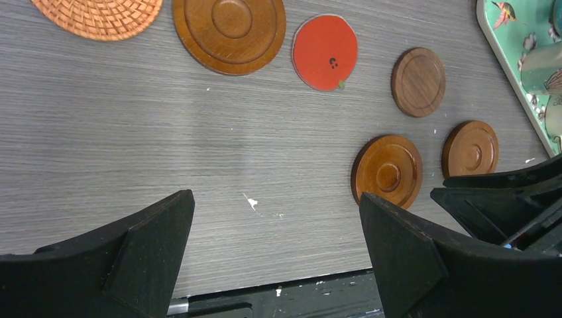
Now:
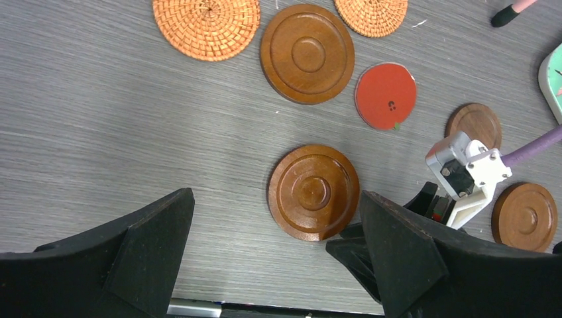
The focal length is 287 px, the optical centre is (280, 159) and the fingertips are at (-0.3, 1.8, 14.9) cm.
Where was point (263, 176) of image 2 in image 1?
[207, 162]
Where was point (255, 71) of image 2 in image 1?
[173, 45]
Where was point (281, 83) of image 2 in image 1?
[206, 55]
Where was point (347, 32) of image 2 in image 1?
out of view
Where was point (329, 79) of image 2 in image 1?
[261, 43]
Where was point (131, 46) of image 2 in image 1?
[3, 33]
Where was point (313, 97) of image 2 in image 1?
[246, 66]
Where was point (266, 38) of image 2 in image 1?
[177, 3]
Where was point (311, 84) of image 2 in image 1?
[240, 52]
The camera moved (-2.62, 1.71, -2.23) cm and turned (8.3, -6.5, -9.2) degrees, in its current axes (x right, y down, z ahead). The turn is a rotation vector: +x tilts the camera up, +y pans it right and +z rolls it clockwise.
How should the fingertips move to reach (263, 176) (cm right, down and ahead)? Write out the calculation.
In image 1: (207, 162)
Lens distortion: small
Without the rotation = (207, 162) rotated by (-8.3, 6.5, 9.2) degrees = (237, 194)
Shift in x = 237 - 263 = -26 px
Pixels from centre = 237 - 280 = -43 px
Depth = (focal length * move right - pixels from centre * move ahead) / shift = (287 * (-2.62) - (-43) * (-2.23)) / (-26) = (-751.94 - 95.89) / (-26) = -847.83 / (-26) = 32.6 cm
Right of the camera = (x - centre x) * depth / focal length = (263 - 280) * 32.6 / 287 = -1.9 cm
Down from the camera = (y - centre y) * depth / focal length = (176 - 159) * 32.6 / 287 = 1.9 cm
From the fingertips = (right, down, depth) - fingertips = (-1.9, 1.9, 32.6) - (-0.3, 1.8, 14.9) = (-1.6, 0.1, 17.7) cm
Between the fingers? no
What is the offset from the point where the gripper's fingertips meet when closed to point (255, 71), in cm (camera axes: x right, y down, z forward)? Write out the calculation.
In image 1: (173, 45)
Lens distortion: small
Without the rotation = (173, 45) rotated by (-8.3, 6.5, 9.2) degrees = (227, 82)
Shift in x = 227 - 255 = -28 px
Pixels from centre = 227 - 280 = -53 px
Depth = (focal length * move right - pixels from centre * move ahead) / shift = (287 * (-2.62) - (-53) * (-2.23)) / (-28) = (-751.94 - 118.19) / (-28) = -870.13 / (-28) = 31.1 cm
Right of the camera = (x - centre x) * depth / focal length = (255 - 280) * 31.1 / 287 = -2.7 cm
Down from the camera = (y - centre y) * depth / focal length = (71 - 159) * 31.1 / 287 = -9.5 cm
From the fingertips = (right, down, depth) - fingertips = (-2.7, -9.5, 31.1) - (-0.3, 1.8, 14.9) = (-2.4, -11.3, 16.2) cm
Between the fingers? no
